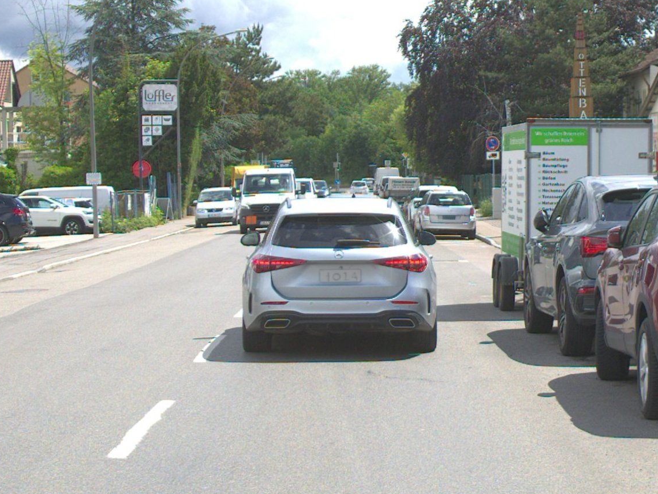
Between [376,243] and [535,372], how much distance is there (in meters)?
1.80

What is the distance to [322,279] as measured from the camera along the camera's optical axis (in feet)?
56.2

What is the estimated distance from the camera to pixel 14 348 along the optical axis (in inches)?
797

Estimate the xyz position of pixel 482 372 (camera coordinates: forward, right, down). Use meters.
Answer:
(16.93, 1.31, 1.07)

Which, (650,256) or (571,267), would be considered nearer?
(650,256)

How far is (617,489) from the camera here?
1039cm

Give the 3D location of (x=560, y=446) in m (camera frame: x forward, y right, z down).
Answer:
(12.15, 1.42, 1.22)

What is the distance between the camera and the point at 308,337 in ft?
57.2

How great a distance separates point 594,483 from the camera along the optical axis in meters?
10.7

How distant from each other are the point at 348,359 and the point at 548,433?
18.0 feet

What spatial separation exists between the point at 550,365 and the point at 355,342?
72.6 inches

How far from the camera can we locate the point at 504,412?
14.0m

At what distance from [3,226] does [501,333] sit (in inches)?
1713

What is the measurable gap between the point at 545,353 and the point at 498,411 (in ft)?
15.2

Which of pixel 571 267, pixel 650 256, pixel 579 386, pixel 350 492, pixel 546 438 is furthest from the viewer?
pixel 571 267

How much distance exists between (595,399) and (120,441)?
4128mm

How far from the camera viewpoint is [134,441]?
40.6 ft

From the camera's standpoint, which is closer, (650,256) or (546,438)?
(546,438)

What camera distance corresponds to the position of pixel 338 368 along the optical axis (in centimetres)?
1728

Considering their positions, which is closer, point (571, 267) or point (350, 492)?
point (350, 492)

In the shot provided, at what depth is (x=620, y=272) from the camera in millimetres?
15373

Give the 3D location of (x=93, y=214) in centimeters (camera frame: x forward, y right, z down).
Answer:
(7377, -877, -121)

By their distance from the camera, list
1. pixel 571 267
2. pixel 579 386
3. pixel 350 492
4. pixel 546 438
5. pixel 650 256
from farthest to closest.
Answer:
pixel 571 267 → pixel 579 386 → pixel 650 256 → pixel 546 438 → pixel 350 492
